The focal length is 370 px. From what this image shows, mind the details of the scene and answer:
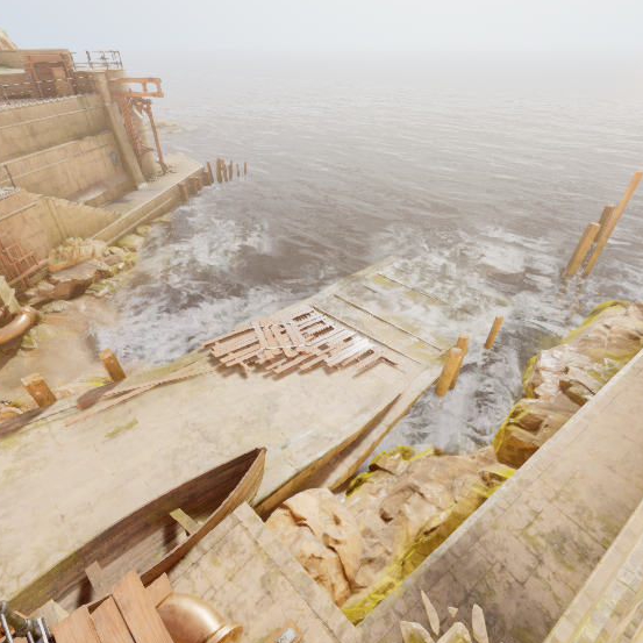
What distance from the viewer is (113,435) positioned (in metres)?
9.60

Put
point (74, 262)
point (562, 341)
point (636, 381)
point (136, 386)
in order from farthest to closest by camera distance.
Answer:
point (74, 262) → point (562, 341) → point (136, 386) → point (636, 381)

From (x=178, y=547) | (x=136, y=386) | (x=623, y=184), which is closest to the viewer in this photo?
(x=178, y=547)

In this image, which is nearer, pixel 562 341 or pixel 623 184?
pixel 562 341

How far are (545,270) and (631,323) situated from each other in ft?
27.3

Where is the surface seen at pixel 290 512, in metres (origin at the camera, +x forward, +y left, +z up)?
(7.94, 0.66, -4.00)

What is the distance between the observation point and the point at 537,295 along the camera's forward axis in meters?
19.6

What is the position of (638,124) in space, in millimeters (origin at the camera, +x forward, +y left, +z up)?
(58727, -50494, 31344)

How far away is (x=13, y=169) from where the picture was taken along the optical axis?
1781cm

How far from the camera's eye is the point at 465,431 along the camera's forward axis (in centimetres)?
1266

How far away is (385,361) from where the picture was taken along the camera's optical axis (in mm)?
13886

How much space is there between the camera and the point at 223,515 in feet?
23.2

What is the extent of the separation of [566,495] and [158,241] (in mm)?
24562

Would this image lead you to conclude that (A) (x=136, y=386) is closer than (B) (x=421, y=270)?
Yes

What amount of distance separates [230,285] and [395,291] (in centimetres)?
869

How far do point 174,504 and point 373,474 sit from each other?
16.3 feet

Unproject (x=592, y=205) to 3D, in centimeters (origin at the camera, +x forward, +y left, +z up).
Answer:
(3020, -2205, 951)

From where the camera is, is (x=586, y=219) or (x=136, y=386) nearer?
(x=136, y=386)

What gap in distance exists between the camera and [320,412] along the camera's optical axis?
36.9ft

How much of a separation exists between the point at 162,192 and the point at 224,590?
25.4 metres

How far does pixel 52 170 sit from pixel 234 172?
66.2 ft

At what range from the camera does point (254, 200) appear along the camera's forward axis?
31257 mm

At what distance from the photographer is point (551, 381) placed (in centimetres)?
1178
